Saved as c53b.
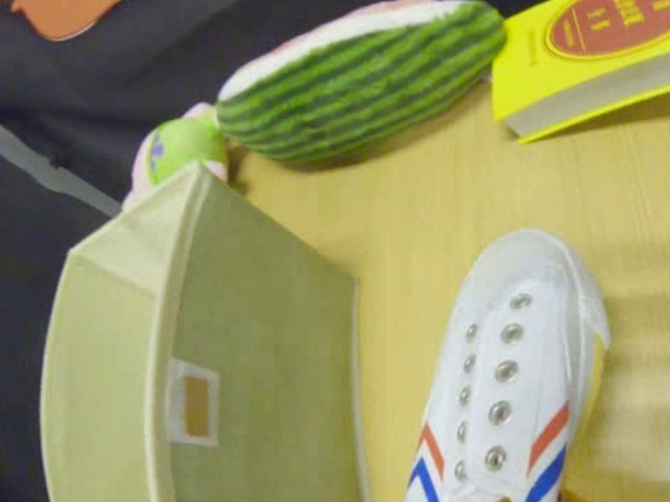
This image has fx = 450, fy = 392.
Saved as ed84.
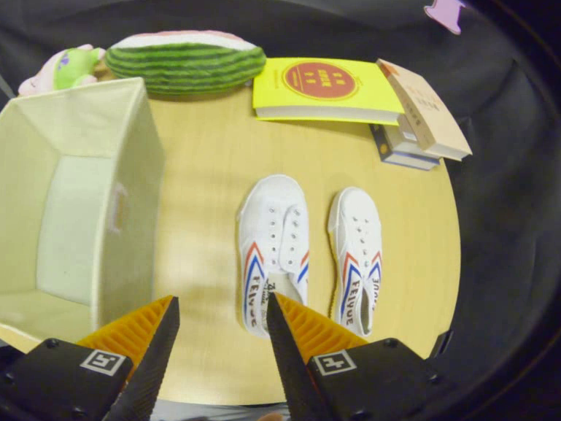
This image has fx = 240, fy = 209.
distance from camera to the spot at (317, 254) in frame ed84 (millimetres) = 334
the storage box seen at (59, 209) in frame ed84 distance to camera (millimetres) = 232
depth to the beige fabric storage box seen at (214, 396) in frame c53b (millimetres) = 204
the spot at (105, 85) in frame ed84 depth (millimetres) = 150
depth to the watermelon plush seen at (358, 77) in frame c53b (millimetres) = 350
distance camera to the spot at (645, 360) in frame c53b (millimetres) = 197
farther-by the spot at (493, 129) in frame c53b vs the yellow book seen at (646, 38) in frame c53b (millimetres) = 136
